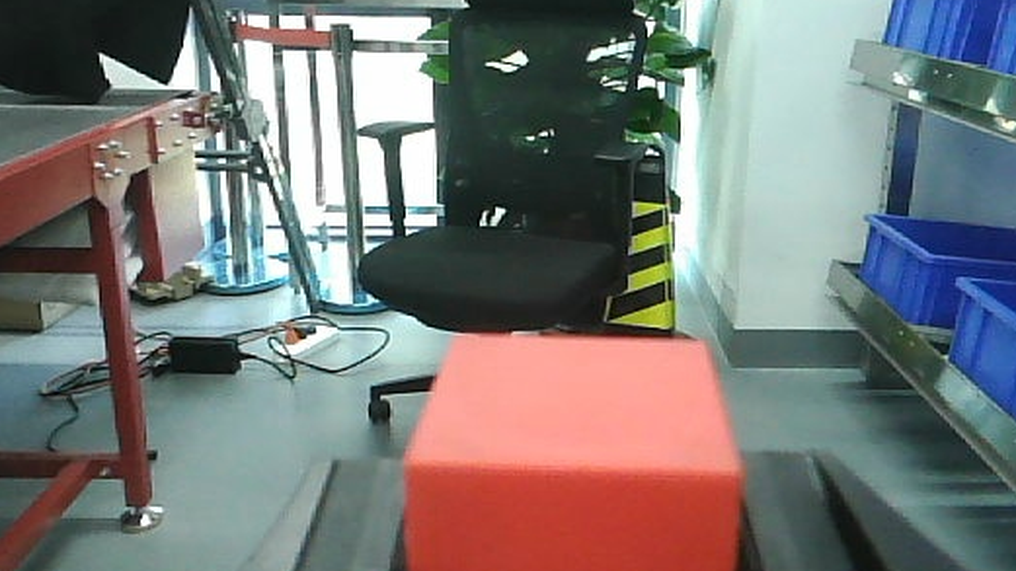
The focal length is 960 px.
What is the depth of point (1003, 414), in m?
1.57
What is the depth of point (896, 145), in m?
2.32
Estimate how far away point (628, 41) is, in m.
2.20
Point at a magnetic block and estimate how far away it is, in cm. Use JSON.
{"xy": [574, 532], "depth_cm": 8.6}
